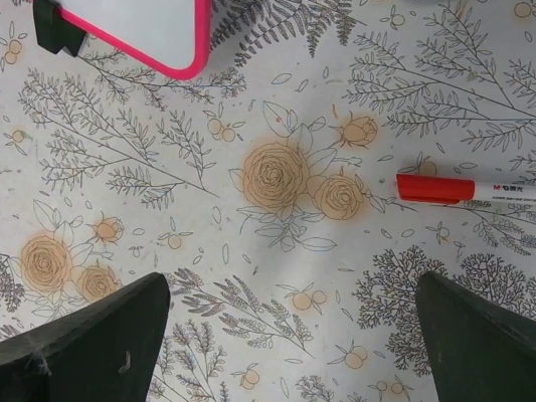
A person stands in front of the camera, facing it. Which of their hands, left or right, is farther from the red marker cap located at column 421, row 188?
=> right
Would the left arm have the shorter reach to the whiteboard located at column 146, row 16, if arms stood at the photo's left and right edges?
=> yes
